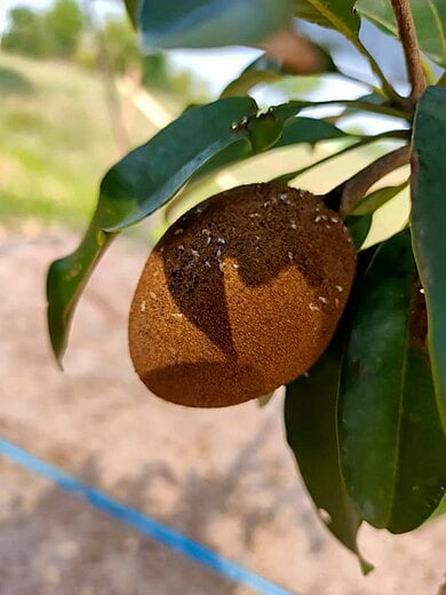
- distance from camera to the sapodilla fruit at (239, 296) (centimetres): 30.6
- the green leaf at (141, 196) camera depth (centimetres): 31.6
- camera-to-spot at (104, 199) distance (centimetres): 31.8
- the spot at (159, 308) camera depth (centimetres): 31.3
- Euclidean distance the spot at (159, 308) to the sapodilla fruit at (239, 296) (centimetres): 2.2
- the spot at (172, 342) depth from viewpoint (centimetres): 31.1
